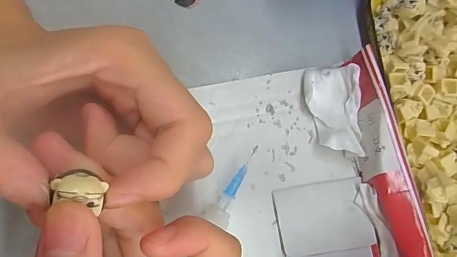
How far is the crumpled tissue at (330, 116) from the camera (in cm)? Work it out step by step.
Edge pixels: (342, 66), (348, 157)
True size ≈ 5.3 cm
Apparent size = √((348 − 342)² + (157 − 66)²) = 91 px
Focal length ≈ 360 px
Distance from the camera = focal length × true size / apparent size = 360 × 5.3 / 91 = 21.0 cm
